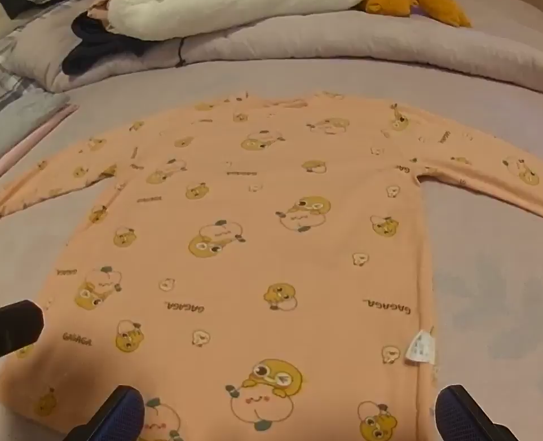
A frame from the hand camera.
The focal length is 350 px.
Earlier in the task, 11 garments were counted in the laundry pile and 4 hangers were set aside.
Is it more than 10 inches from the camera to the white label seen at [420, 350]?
No.

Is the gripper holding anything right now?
No, the gripper doesn't appear to be holding anything.

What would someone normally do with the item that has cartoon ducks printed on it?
It is a top that someone would wear on their upper body.

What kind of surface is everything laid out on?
Everything is on a pale, fabric-covered surface that looks like a bed.

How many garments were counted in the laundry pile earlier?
11 garments

